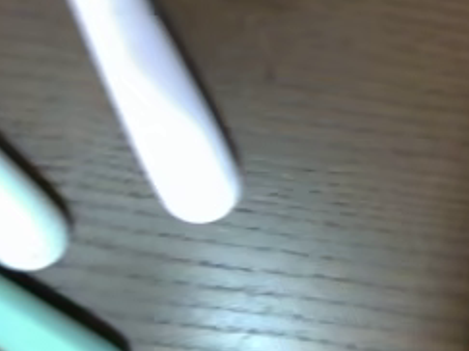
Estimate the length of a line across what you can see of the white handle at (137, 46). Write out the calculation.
Physical size ~ 1.8 cm
Endpoints: (98, 66), (165, 33)
Size in the image = sqrt((165 - 98)**2 + (66 - 33)**2) = 75 px
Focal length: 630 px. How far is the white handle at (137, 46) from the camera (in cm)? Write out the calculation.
Distance = focal length * physical size / size in the image = 630 * 1.8 / 75 = 15.1 cm
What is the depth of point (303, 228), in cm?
18.0
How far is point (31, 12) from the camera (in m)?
0.147
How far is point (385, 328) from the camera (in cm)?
19.9
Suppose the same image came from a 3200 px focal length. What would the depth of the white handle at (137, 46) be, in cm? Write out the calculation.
Distance = focal length * physical size / size in the image = 3200 * 1.8 / 75 = 76.8 cm
